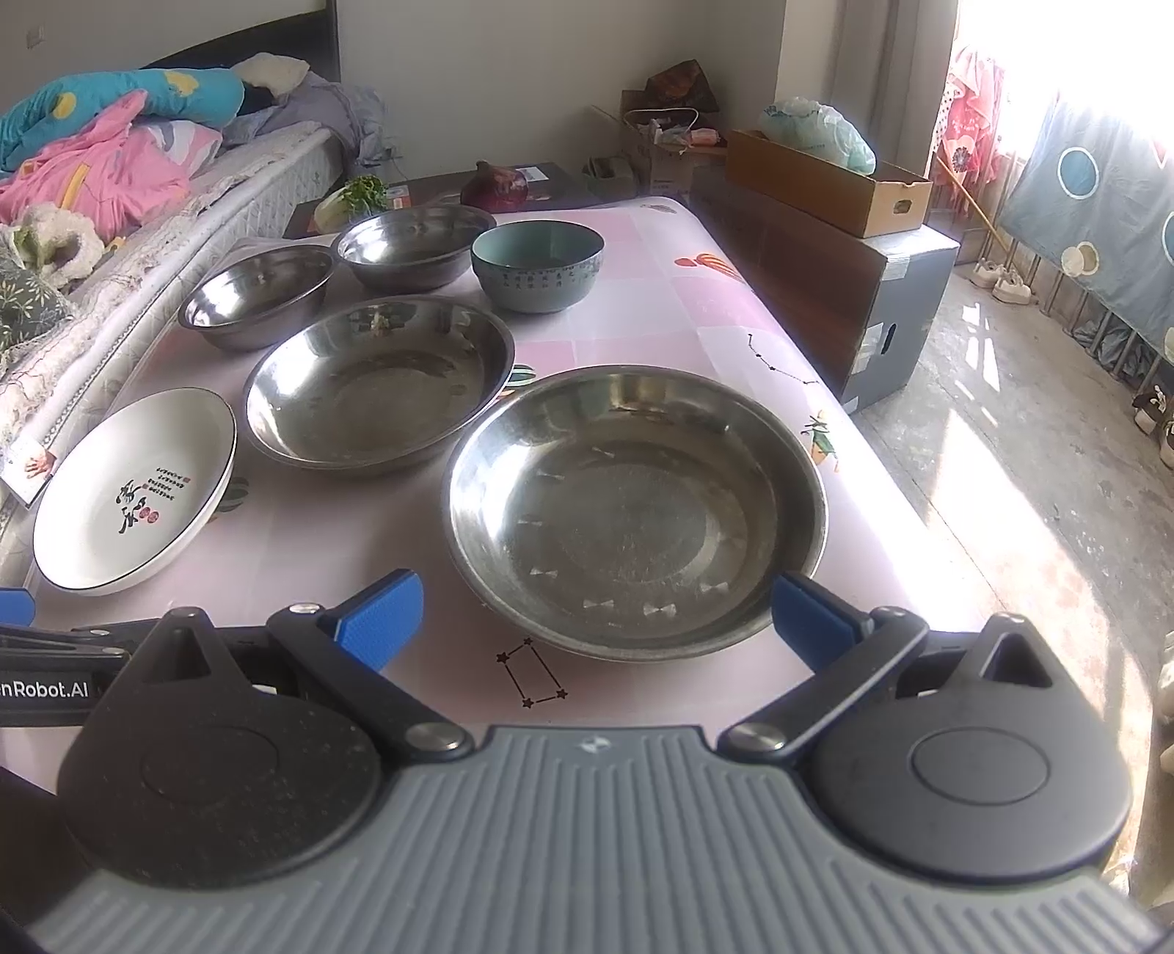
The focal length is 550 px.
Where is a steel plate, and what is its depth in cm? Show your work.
Position in the image: (635, 507)
Edges: (443, 513), (827, 513)
Size in pixels = 827 - 443 = 384 px
Actual size ≈ 20.0 cm
Distance = focal length * actual size / size in pixels = 550 * 20.0 / 384 = 28.6 cm
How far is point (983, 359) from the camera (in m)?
1.376
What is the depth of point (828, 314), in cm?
102.6
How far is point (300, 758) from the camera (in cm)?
4.8
